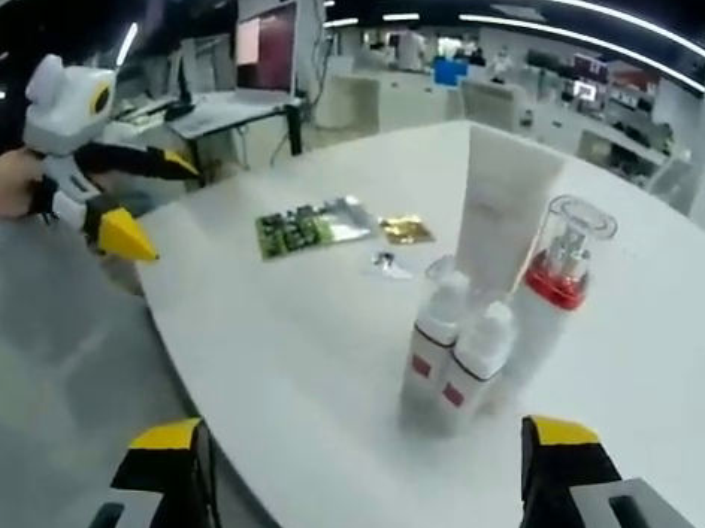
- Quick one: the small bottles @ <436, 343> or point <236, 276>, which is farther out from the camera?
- point <236, 276>
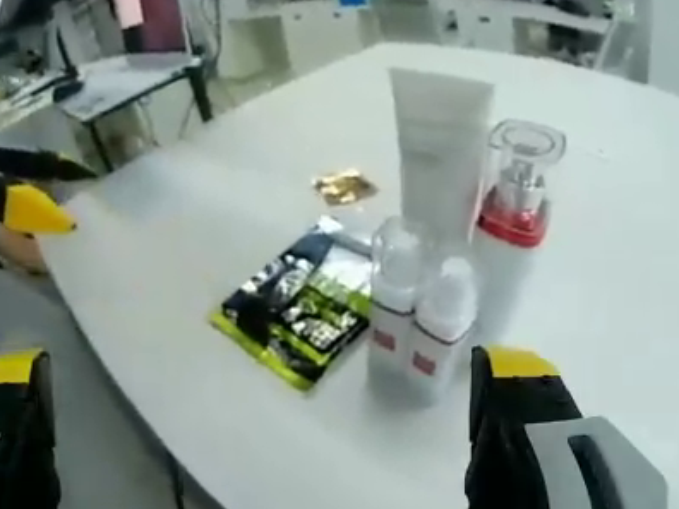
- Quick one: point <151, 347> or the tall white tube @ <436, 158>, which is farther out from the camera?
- point <151, 347>
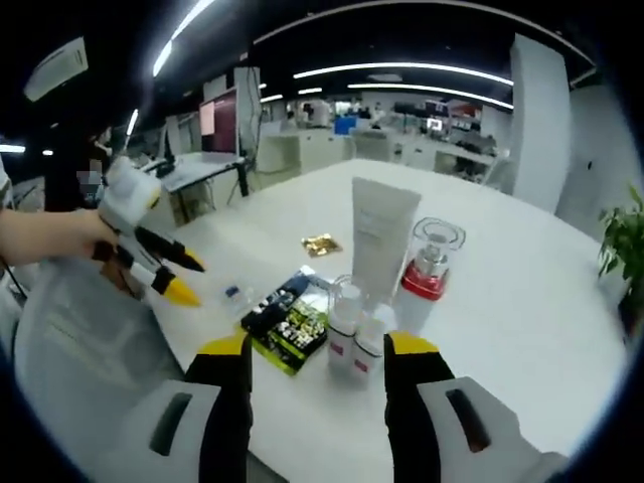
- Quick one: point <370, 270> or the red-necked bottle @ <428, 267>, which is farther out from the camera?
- point <370, 270>
